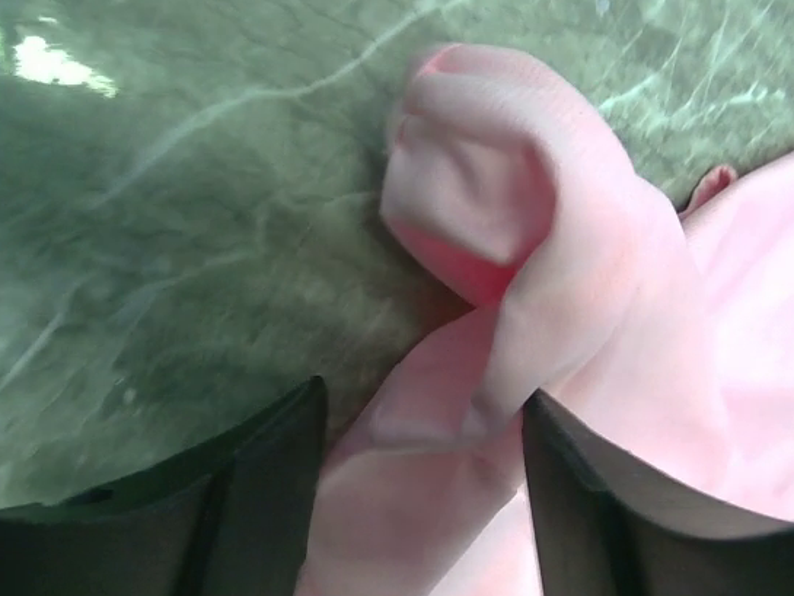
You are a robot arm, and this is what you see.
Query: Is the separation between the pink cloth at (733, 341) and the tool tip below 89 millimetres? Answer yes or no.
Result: No
